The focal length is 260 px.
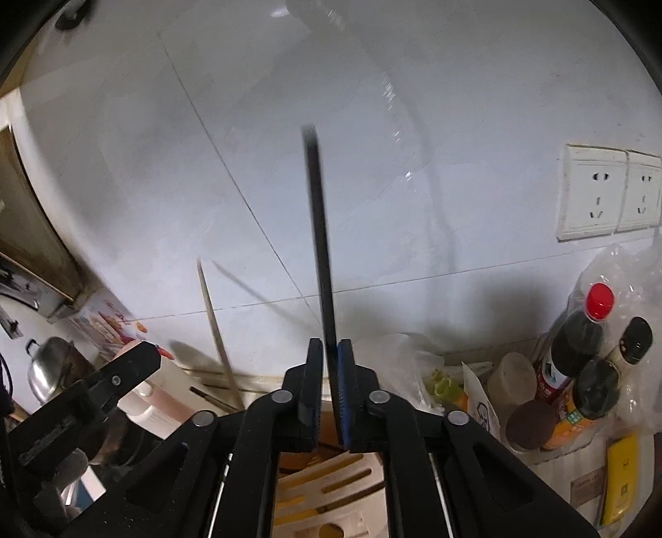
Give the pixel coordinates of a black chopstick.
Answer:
(321,240)

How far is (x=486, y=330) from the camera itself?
252mm

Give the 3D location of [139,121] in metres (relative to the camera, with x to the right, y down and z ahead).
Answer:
(-0.153, -0.127, 0.131)

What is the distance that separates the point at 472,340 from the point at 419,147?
0.232 meters

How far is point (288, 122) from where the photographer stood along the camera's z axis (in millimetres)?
137

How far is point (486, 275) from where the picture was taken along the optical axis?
198mm

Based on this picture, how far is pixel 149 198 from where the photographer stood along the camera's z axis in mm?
187

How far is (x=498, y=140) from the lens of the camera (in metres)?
0.119

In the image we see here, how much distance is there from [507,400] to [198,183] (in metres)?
0.376

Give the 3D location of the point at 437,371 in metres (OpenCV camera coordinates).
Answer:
(0.104, 0.088, 0.223)

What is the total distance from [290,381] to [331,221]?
0.128 metres

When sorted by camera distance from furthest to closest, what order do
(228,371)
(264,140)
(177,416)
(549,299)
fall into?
(228,371), (177,416), (549,299), (264,140)

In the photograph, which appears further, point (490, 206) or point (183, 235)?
point (183, 235)

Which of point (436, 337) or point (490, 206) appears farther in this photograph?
point (436, 337)

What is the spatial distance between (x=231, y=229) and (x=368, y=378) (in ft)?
0.557

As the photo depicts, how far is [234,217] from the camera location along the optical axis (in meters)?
0.195

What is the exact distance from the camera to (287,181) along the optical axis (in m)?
0.168

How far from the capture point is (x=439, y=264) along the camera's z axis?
200 mm
